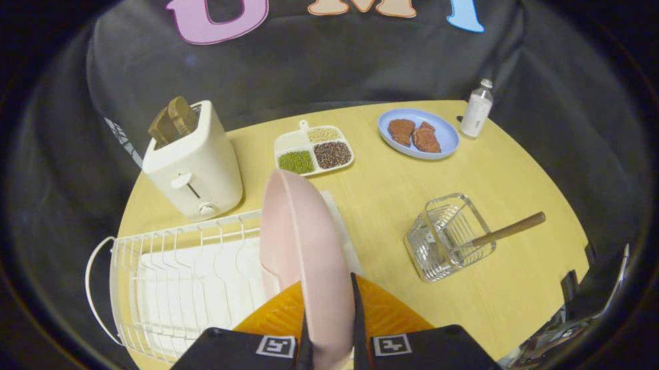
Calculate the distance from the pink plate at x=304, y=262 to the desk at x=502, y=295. 0.356 m.
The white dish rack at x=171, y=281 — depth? 0.259 m.
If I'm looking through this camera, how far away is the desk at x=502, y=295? 0.217 m.
